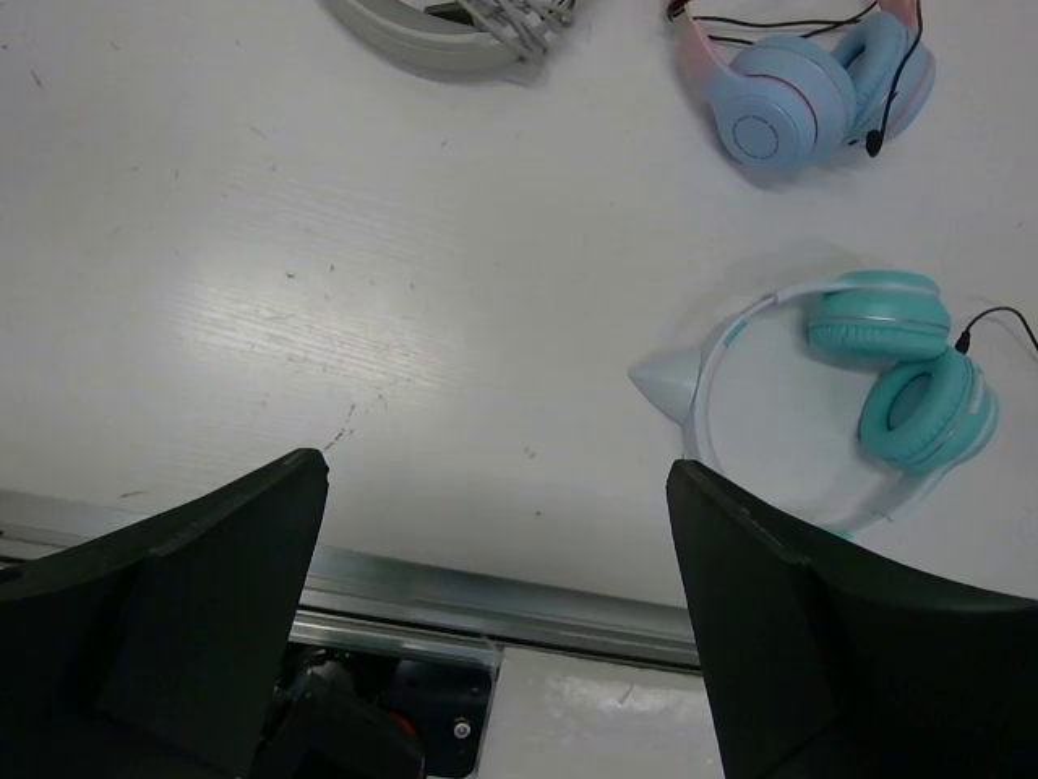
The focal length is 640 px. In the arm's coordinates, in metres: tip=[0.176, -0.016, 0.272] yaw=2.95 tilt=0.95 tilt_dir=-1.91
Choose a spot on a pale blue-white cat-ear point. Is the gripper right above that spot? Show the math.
Pale blue-white cat-ear point: at (665, 377)
Going straight down, the gripper lands at: (427, 441)
Offset right in the image: about 0.163 m
Offset up in the image: about 0.046 m
Image right, in the arm's axes = (cos(yaw), sin(yaw)) = (cos(2.95), sin(2.95)) = (-0.982, 0.190)
Image up, in the arm's axes = (-sin(yaw), cos(yaw)) = (-0.190, -0.982)
Move = offset right * image right + offset up * image up = 0.163 * (-0.982, 0.190) + 0.046 * (-0.190, -0.982) = (-0.169, -0.014) m
New position = tip + move = (0.176, -0.016) + (-0.169, -0.014) = (0.007, -0.030) m
Length of the move = sqrt((-0.169)^2 + (-0.014)^2) = 0.170 m
Lined up (within 0.02 m)? 0.170 >= 0.02, so no
